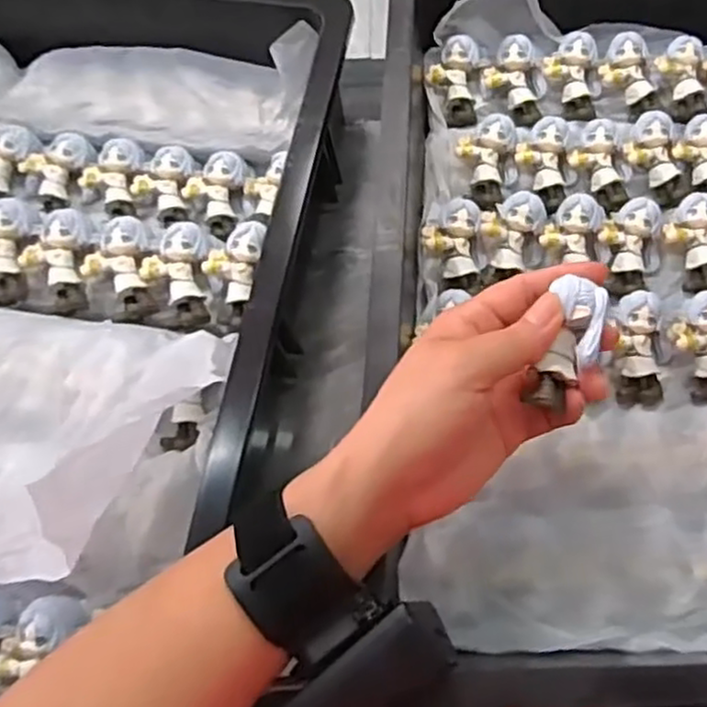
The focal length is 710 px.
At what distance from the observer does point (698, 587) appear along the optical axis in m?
0.350

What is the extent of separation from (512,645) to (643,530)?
90 millimetres

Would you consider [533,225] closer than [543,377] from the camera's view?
No

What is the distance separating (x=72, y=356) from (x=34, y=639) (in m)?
0.137

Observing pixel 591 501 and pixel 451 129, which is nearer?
pixel 591 501

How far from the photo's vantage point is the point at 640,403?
1.284 ft

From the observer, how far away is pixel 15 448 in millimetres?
410

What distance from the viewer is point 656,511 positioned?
0.363 meters

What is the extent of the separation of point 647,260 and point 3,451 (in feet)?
1.220

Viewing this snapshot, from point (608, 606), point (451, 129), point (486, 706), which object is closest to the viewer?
point (486, 706)

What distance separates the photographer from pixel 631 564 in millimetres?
358

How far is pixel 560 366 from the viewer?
29.6 cm

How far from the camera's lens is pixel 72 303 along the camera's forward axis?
1.495ft

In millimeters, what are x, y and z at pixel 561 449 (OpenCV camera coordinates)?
(121, 54, 388)

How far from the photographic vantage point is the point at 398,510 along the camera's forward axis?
11.08 inches

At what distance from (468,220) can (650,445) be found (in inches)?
6.70

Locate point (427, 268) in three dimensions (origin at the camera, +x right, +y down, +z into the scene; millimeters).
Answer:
(50, -53, 431)

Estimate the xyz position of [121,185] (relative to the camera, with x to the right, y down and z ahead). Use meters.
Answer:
(-0.140, -0.110, 0.495)

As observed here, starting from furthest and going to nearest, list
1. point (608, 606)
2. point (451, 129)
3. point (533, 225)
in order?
point (451, 129)
point (533, 225)
point (608, 606)

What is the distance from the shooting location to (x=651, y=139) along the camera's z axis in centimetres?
42.3

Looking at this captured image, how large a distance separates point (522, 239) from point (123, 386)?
233 millimetres

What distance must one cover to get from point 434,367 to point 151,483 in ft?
0.610
